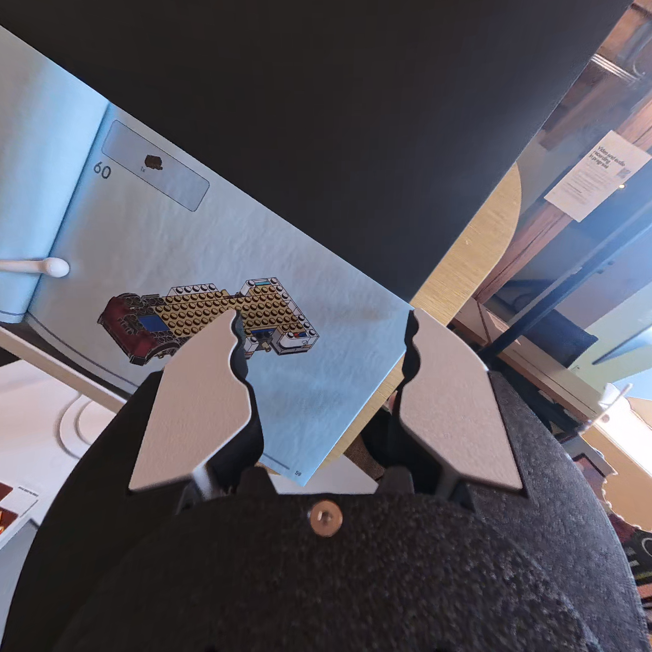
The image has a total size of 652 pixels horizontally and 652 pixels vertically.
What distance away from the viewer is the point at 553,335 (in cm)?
177.4

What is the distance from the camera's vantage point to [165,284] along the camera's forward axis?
0.473ft

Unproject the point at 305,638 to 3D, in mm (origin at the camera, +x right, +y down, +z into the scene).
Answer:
(-3, 43, 37)

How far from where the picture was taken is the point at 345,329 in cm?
14.9

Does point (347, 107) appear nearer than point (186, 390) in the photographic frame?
No

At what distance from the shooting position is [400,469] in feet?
0.198

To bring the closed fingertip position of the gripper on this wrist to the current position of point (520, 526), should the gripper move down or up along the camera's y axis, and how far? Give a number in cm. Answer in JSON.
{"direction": "down", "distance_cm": 4.6}

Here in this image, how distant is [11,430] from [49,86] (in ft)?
0.905

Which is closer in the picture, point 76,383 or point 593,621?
point 593,621

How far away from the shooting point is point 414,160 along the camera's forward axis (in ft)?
0.431

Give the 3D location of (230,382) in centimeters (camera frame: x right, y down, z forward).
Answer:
(-2.9, 1.7, 8.3)

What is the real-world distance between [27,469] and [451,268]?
35.5 centimetres

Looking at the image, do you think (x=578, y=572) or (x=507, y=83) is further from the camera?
(x=507, y=83)

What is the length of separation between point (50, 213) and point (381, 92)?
0.170m

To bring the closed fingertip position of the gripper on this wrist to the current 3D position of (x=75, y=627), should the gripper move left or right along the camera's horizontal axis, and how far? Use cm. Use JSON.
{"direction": "left", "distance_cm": 3.5}

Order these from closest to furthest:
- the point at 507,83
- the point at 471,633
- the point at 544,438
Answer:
the point at 471,633, the point at 544,438, the point at 507,83

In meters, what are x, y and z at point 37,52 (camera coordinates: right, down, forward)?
(-0.118, -0.112, 0.112)

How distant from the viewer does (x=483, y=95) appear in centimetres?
12.4

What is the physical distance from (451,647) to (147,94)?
0.671 feet

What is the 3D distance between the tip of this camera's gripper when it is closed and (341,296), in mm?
11

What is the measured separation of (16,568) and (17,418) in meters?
0.119

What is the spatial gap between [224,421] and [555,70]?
0.194m

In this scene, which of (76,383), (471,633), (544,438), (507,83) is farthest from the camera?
(76,383)

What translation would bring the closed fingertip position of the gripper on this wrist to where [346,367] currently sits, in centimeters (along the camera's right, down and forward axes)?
(1.2, 3.1, 0.9)

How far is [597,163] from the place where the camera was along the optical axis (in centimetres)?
168.5

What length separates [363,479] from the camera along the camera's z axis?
391 mm

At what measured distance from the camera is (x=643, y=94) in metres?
2.565
